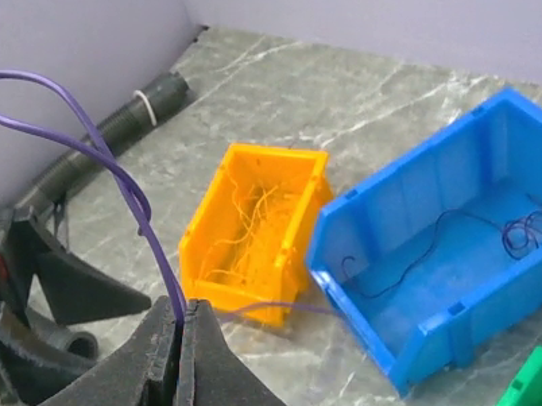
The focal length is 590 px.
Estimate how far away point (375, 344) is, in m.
0.499
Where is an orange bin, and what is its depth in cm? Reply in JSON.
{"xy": [244, 240], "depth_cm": 68.3}
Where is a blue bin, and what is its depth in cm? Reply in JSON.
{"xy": [424, 281], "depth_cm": 56.8}
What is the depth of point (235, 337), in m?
0.621
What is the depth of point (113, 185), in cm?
83.0
